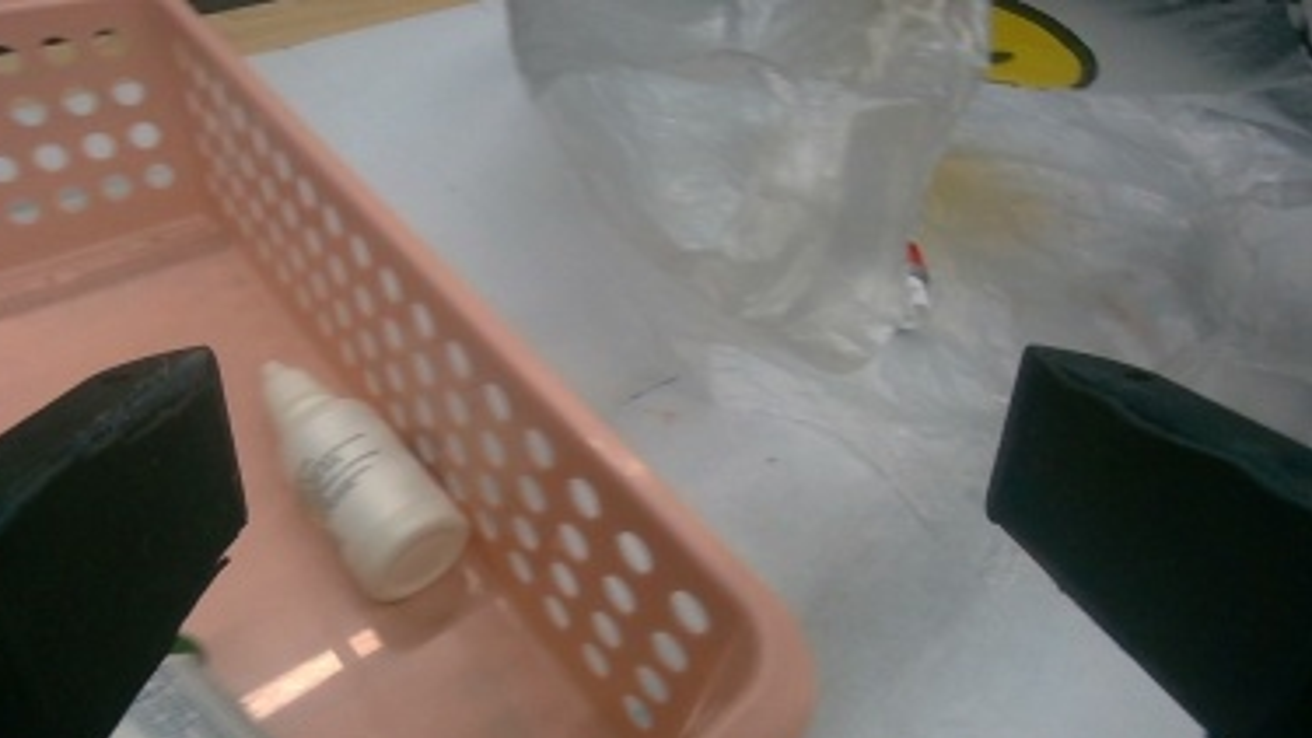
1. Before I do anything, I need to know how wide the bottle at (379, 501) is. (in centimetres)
around 2.7 cm
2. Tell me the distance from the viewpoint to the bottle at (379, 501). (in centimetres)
around 18.6 cm
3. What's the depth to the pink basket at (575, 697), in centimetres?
around 19.1 cm
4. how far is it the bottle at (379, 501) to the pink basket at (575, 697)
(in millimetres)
around 69 mm
